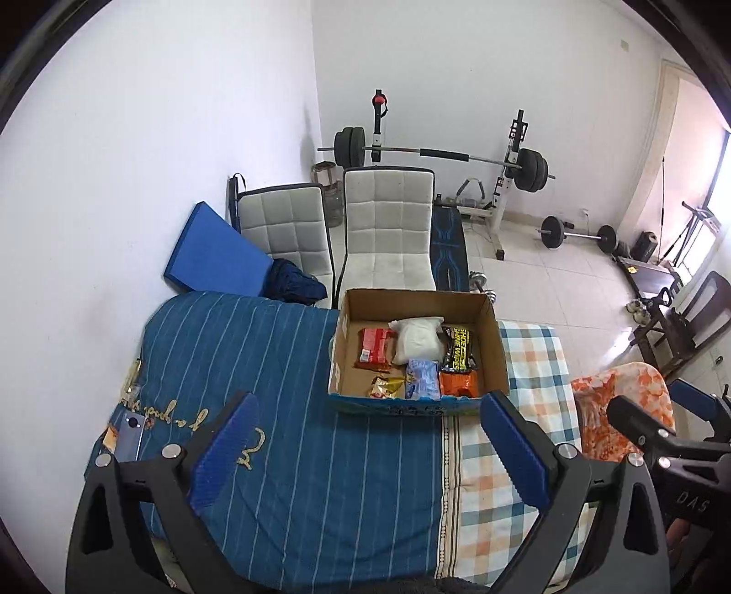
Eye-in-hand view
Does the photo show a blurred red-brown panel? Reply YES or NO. NO
Depth check: is the spot at pixel <144, 277> in front of the spot at pixel <457, 134> from the camera's point of view? Reply YES or NO. YES
Now find how far the spot at pixel <279, 181> is from the cardboard box near <495, 347>. About 140.7 cm
What's the distance from my viewpoint to the spot at pixel <530, 306>? About 161.9 cm
Is the white pouch less than 100 cm from the camera? Reply YES or NO. YES
